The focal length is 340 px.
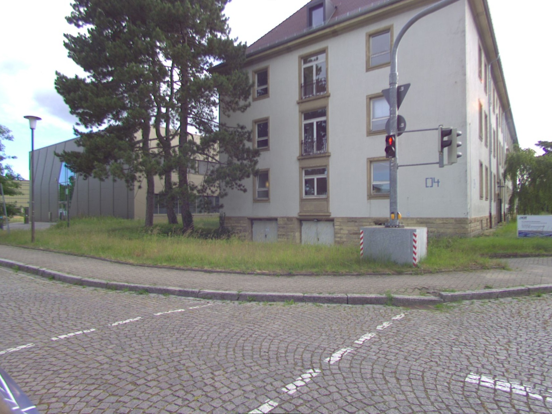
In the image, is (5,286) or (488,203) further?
(488,203)

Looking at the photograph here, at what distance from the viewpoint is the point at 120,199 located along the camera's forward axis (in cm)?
3490

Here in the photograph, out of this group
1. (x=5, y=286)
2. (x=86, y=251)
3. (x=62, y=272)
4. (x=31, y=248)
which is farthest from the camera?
(x=31, y=248)

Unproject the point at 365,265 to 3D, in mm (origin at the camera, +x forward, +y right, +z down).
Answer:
(8491, 2206, 1409)

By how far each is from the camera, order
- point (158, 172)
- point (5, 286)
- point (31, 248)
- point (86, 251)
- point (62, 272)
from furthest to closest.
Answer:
point (158, 172), point (31, 248), point (86, 251), point (62, 272), point (5, 286)

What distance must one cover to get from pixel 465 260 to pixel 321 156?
507 inches

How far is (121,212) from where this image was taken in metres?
34.6

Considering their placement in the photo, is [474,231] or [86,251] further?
[474,231]

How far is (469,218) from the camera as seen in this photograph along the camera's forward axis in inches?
638

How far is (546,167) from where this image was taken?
29.4 metres

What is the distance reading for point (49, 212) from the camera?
149 feet

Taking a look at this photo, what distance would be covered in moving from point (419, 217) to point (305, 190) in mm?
7191

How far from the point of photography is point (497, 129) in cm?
3062

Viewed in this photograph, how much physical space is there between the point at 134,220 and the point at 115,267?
23.6 meters

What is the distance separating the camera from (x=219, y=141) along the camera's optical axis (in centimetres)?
1824

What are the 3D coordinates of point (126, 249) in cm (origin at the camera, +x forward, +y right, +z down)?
(1137, -495, 138)

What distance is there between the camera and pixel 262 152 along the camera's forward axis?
2369 cm

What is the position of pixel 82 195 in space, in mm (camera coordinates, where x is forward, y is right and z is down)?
(39831, -22500, -1276)

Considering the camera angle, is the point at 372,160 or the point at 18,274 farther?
the point at 372,160

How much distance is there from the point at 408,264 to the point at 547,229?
10.2 m

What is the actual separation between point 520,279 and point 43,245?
16138 millimetres

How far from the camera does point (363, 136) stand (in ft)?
63.4

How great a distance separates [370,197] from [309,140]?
6.65 meters
